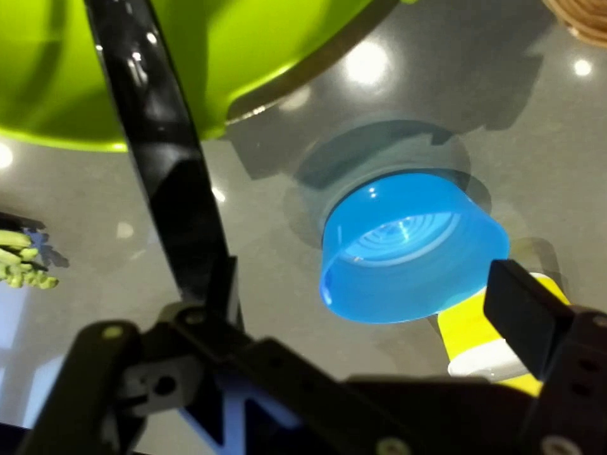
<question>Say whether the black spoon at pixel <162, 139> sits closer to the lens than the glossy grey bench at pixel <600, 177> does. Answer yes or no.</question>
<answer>Yes.</answer>
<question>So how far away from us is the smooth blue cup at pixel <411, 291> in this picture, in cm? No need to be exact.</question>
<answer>Approx. 35cm.</answer>
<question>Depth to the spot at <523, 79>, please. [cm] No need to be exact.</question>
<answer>Approx. 26cm.</answer>
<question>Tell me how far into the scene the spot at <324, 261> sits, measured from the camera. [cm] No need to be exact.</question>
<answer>Approx. 30cm.</answer>
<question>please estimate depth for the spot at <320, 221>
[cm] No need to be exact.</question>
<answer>Approx. 32cm.</answer>
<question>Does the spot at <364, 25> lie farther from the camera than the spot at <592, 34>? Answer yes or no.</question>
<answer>No.</answer>
